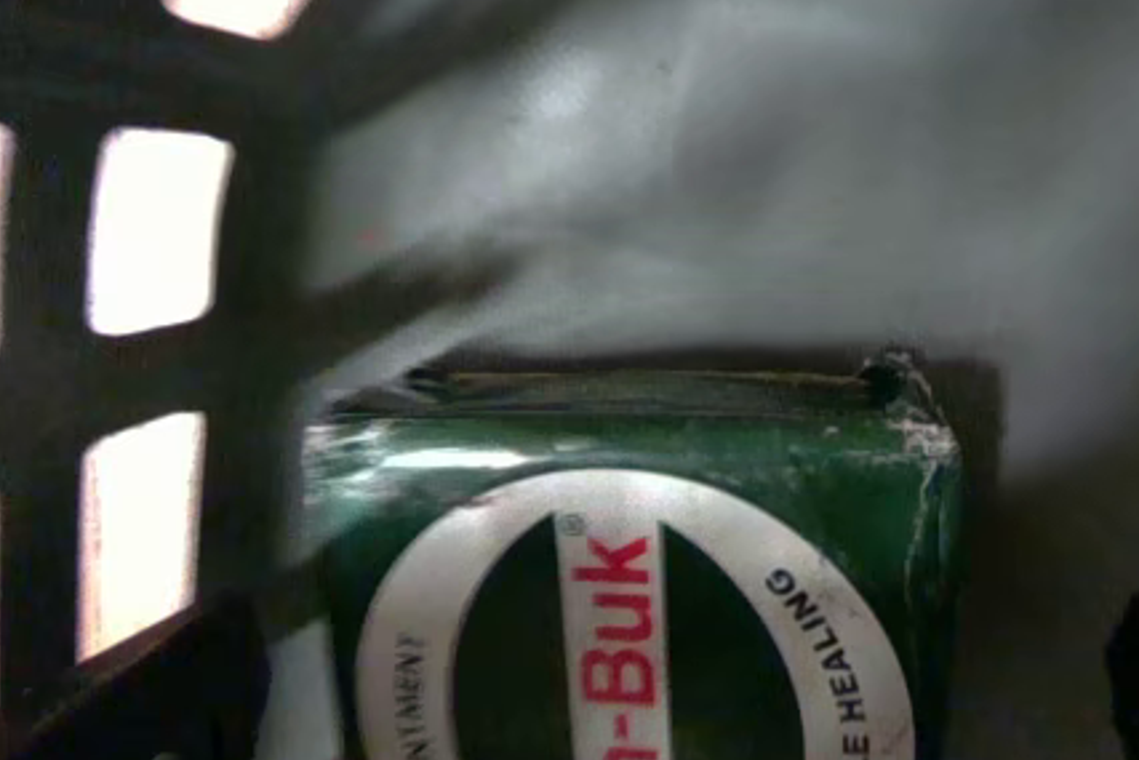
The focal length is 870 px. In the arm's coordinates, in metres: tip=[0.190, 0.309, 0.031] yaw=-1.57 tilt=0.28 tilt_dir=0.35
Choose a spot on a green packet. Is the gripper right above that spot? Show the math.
Green packet: pixel (638, 564)
Going straight down, the gripper lands at: (670, 643)
Error right in the image ≈ -0.002 m
Error up in the image ≈ 0.015 m
Image right, in the arm's axes = (cos(yaw), sin(yaw)) = (cos(-1.57), sin(-1.57)) = (0.001, -1.000)
Image up, in the arm's axes = (-sin(yaw), cos(yaw)) = (1.000, 0.001)
Move = error right × image right + error up × image up = -0.002 × (0.001, -1.000) + 0.015 × (1.000, 0.001) = (0.015, 0.002) m
New position = tip + move = (0.190, 0.309) + (0.015, 0.002) = (0.205, 0.311) m
Distance to move = √(0.015² + 0.002²) = 0.015 m
Lined up (within 0.02 m)? 0.015 < 0.02, so yes
